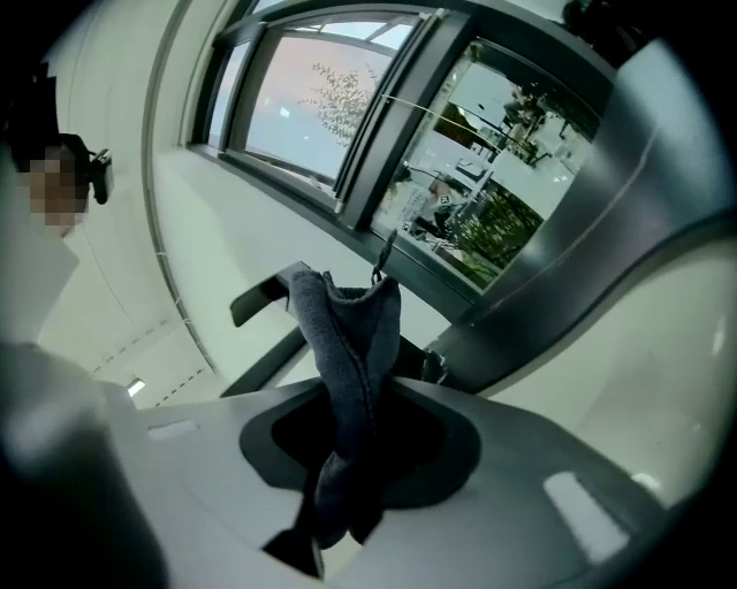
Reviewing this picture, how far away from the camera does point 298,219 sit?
497 mm

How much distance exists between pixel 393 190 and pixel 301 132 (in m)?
0.410

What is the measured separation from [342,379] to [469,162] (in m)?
0.634

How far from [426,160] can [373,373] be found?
59.0 cm

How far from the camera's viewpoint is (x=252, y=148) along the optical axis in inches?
23.28

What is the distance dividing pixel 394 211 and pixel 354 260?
0.773 feet

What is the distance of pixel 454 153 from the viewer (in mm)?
410

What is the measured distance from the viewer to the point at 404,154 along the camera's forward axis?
42.0cm

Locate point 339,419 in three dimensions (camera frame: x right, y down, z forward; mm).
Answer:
(-13, 66, 76)

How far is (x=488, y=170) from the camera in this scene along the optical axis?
0.403 m

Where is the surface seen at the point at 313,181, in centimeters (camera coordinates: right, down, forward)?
(-17.2, -36.9, 52.5)

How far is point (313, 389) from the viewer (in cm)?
7.6

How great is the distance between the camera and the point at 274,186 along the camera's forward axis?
1.717 ft

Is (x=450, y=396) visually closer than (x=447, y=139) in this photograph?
Yes

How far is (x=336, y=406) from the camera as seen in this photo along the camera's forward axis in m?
0.076

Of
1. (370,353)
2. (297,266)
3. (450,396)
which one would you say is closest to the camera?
(450,396)

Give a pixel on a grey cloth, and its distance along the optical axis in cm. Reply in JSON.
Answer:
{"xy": [344, 344], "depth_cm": 8.6}

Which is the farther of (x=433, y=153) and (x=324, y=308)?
(x=433, y=153)
